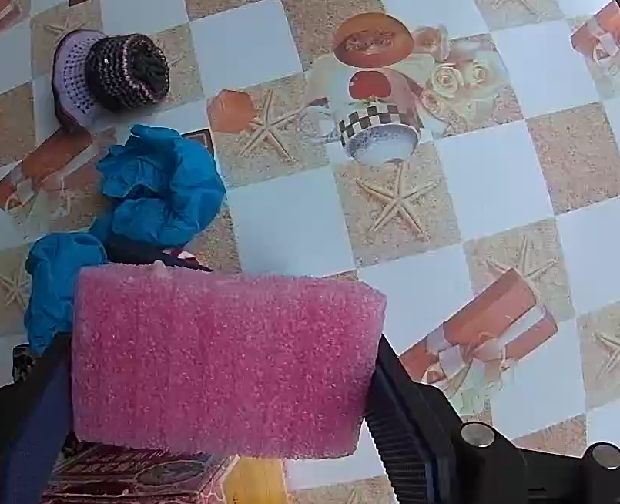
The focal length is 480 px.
Between pixel (241, 488) and pixel (542, 209), the object deeper in the scene is pixel (542, 209).
Relative to the camera, pixel (103, 223) sits at a depth of 25 centimetres.
Weighing pixel (196, 313) against pixel (25, 70) for camera distance, the nearer is pixel (196, 313).
The z-distance from the camera to pixel (268, 499) is 20 centimetres.
The distance separating pixel (196, 313) and pixel (103, 223) is roughly 18 centimetres.
The distance separating pixel (25, 70) and pixel (542, 209) is roughly 39 centimetres.
The real-world distance between pixel (359, 23) and pixel (241, 488) is approximately 28 centimetres.
The depth of pixel (359, 23) is 29 centimetres.
